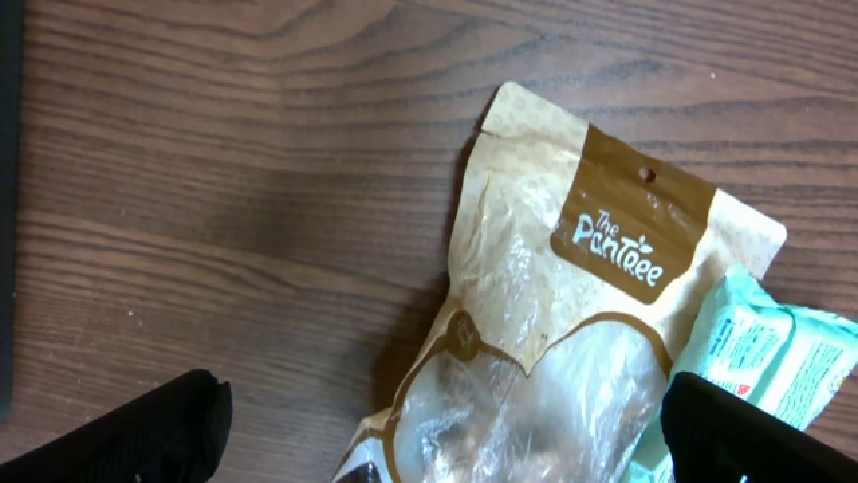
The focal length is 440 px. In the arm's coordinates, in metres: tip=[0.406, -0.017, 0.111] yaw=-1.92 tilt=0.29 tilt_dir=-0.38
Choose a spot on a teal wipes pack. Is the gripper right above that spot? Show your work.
Teal wipes pack: pixel (770, 349)
Going straight down, the gripper lands at: (425, 272)
Error right in the picture ≈ 0.145 m
Error up in the picture ≈ -0.023 m
Picture right, in the arm's axes = (cos(yaw), sin(yaw)) = (cos(-1.92), sin(-1.92)) = (-0.342, -0.940)
Picture up, in the arm's axes = (-sin(yaw), cos(yaw)) = (0.940, -0.342)
Move = error right × picture right + error up × picture up = 0.145 × (-0.342, -0.940) + (-0.023) × (0.940, -0.342) = (-0.071, -0.128) m
Target = tip + move = (0.406, -0.017) + (-0.071, -0.128) = (0.335, -0.145) m
Distance to move = √((-0.071)² + (-0.128)²) = 0.146 m
Lined up (within 0.02 m)? 0.146 ≥ 0.02, so no
